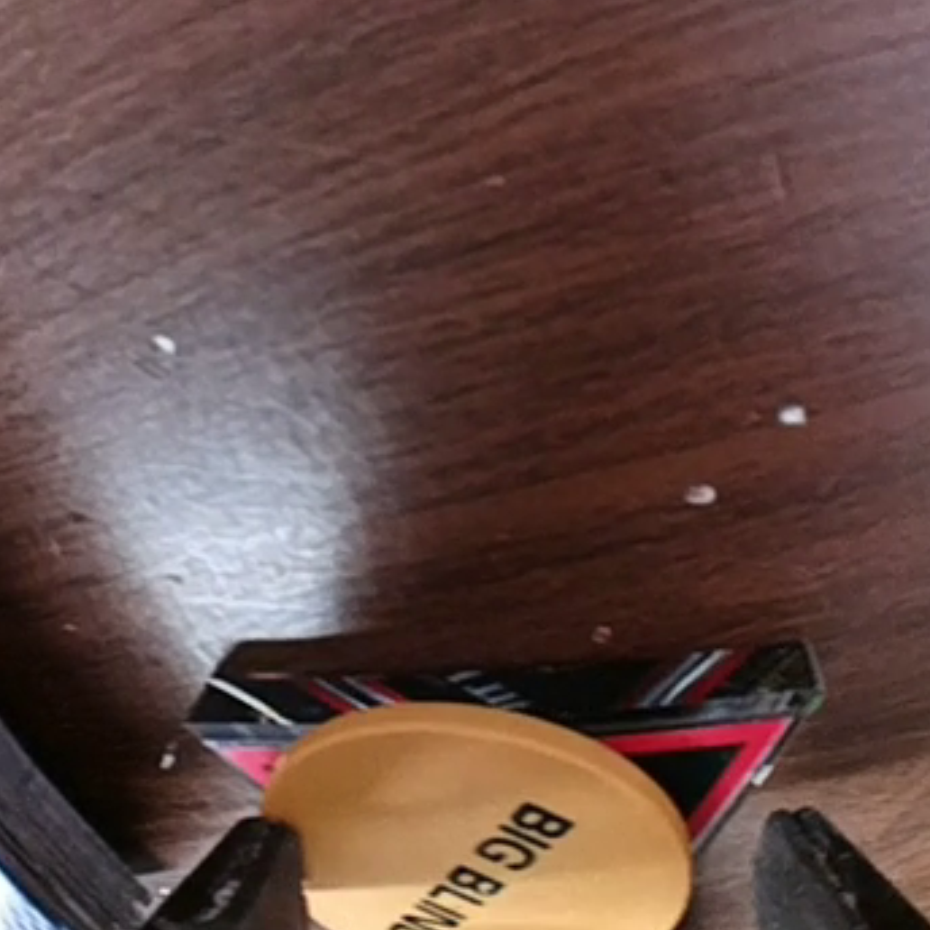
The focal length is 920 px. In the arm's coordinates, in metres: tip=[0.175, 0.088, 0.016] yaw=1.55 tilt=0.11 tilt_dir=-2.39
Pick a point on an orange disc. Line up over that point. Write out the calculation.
Orange disc: pixel (482, 839)
Where the gripper would land: (530, 863)
Gap right in the picture ≈ -0.004 m
Gap up in the picture ≈ 0.008 m
Picture right, in the arm's axes = (cos(yaw), sin(yaw)) = (cos(1.55), sin(1.55)) = (0.021, 1.000)
Picture up, in the arm's axes = (-sin(yaw), cos(yaw)) = (-1.000, 0.021)
Move = gap right · picture right + gap up · picture up = -0.004 · (0.021, 1.000) + 0.008 · (-1.000, 0.021) = (-0.008, -0.004) m
Goal = tip + move = (0.175, 0.088) + (-0.008, -0.004) = (0.167, 0.084) m
Length of the move = √((-0.008)² + (-0.004)²) = 0.009 m
Lined up before moving (within 0.02 m)? 0.009 < 0.02, so yes
